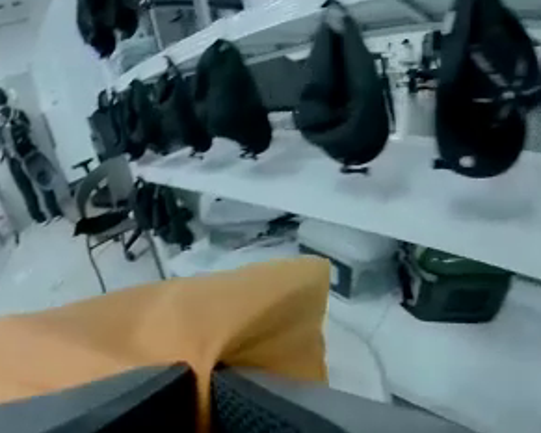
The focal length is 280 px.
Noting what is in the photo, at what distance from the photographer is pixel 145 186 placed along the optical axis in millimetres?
1013

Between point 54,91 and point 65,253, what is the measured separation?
7.647ft

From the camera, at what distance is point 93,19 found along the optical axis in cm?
68.8

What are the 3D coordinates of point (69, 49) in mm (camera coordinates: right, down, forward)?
(-2527, -2287, 2771)

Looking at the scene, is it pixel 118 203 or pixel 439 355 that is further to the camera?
pixel 118 203

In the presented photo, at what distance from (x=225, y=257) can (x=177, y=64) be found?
0.820 metres

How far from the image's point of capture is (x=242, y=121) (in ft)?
1.790

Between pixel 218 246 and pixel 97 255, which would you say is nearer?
pixel 218 246

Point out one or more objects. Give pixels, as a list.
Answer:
- pillow [155,337]

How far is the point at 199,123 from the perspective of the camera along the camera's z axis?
2.231 ft

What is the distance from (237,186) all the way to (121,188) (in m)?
1.064

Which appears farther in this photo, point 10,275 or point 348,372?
point 10,275

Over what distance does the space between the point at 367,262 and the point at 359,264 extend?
0.074ft

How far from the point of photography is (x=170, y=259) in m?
1.265

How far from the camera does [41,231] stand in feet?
7.507

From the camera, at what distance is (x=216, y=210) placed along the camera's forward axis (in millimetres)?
1217

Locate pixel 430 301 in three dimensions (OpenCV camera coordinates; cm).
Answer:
(46.2, 23.6, 76.5)

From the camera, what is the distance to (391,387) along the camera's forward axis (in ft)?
2.114
